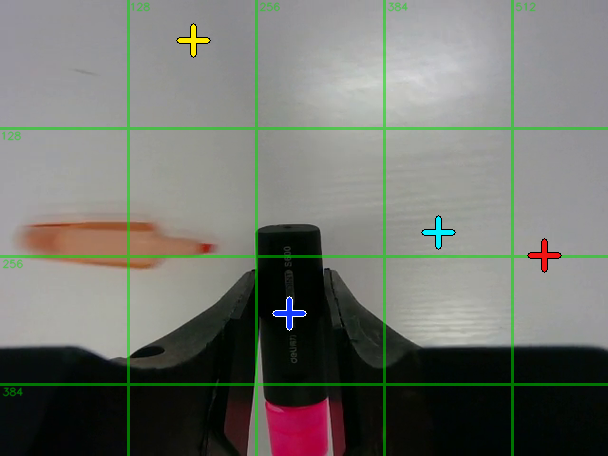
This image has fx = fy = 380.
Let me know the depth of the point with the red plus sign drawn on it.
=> ~0.21 m
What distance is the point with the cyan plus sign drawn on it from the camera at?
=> ~0.21 m
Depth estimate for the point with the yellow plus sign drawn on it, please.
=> ~0.21 m
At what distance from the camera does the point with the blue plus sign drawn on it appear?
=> ~0.14 m
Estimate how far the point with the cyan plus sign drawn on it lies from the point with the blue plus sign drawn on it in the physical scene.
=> ~0.11 m
